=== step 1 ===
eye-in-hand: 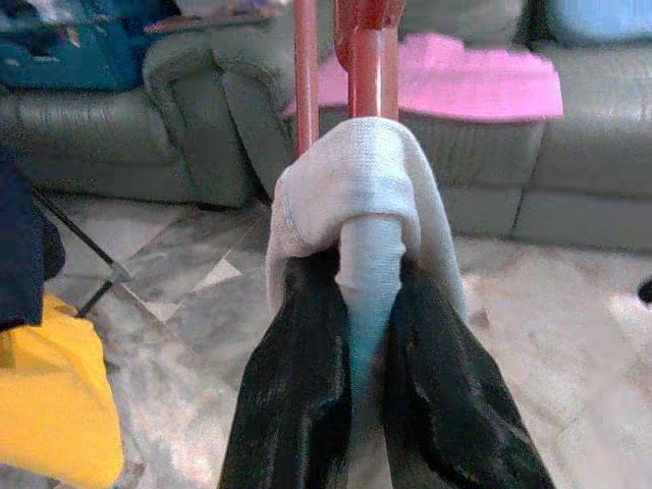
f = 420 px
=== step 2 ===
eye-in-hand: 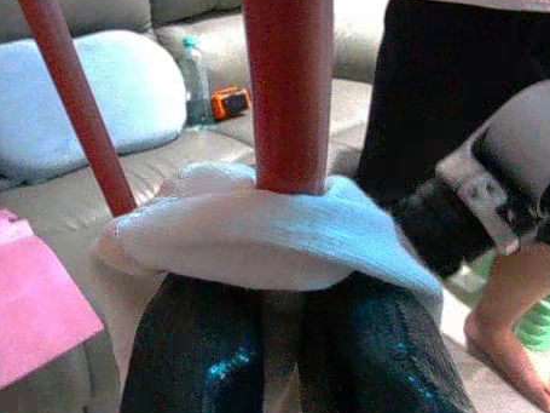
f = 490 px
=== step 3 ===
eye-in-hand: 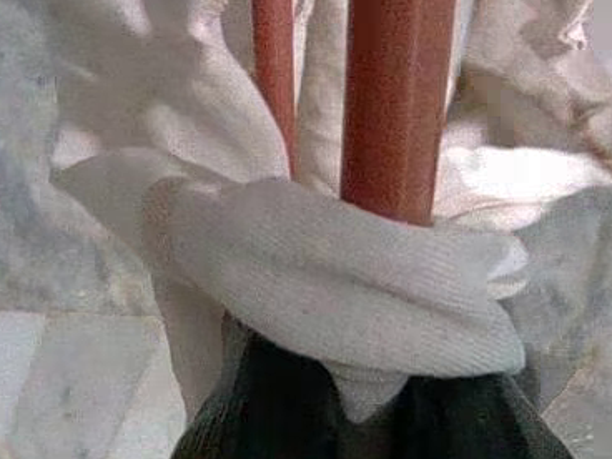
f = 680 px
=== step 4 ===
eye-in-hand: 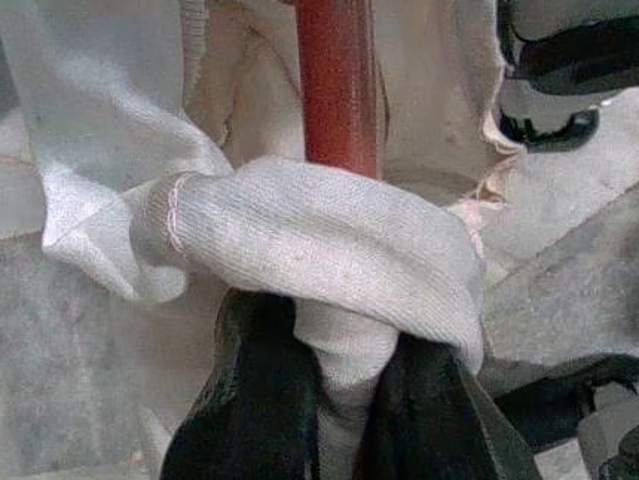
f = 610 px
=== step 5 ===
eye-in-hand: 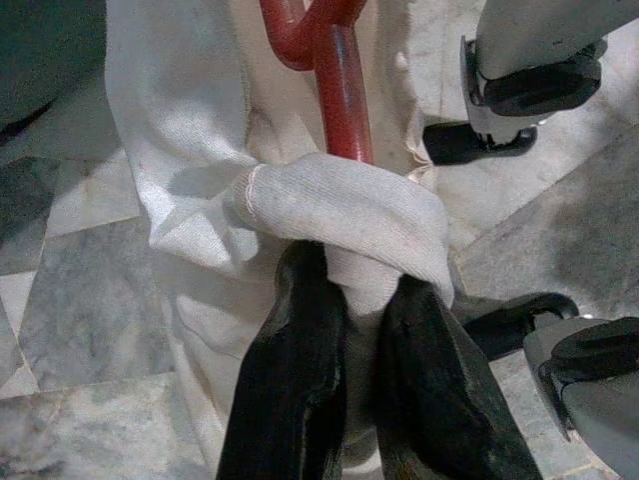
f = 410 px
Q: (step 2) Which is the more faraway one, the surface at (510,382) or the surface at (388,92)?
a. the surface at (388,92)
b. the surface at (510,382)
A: b.
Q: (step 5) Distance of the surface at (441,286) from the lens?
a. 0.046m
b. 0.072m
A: b.
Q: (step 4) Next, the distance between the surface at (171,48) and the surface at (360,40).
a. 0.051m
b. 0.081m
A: a.
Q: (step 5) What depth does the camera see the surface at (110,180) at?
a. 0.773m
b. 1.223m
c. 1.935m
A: a.
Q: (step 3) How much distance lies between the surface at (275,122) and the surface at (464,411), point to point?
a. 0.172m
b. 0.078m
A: b.
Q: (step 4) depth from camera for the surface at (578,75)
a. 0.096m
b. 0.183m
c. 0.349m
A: c.
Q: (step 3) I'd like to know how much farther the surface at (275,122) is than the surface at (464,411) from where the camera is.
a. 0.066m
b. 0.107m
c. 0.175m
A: a.
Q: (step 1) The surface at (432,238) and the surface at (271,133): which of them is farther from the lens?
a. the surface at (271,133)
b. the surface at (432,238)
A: a.
